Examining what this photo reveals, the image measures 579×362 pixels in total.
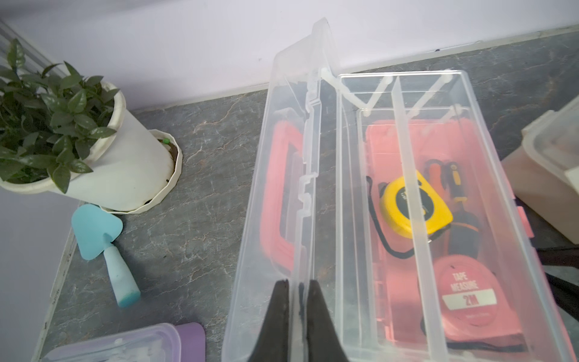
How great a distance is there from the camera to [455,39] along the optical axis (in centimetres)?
43.7

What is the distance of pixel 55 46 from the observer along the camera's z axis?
1.202 ft

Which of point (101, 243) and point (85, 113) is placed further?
point (101, 243)

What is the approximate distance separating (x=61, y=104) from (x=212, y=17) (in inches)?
10.38

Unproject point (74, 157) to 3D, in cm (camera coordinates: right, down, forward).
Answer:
(-23.9, -2.1, 22.3)

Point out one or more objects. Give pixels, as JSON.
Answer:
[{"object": "clear lid", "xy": [250, 266]}]

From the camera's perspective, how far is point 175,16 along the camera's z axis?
35.4cm

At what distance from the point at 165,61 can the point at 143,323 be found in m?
0.44

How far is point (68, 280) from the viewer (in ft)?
1.08

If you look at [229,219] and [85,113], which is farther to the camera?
[229,219]

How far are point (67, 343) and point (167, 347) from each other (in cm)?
21.9

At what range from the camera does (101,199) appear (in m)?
0.31

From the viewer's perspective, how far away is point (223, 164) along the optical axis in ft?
1.26

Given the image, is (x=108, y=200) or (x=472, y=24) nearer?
(x=108, y=200)

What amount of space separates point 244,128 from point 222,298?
283 mm

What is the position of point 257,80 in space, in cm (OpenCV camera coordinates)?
(-7.8, -20.7, 46.3)

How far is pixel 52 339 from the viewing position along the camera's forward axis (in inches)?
11.72

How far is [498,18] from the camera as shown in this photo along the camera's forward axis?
0.41m
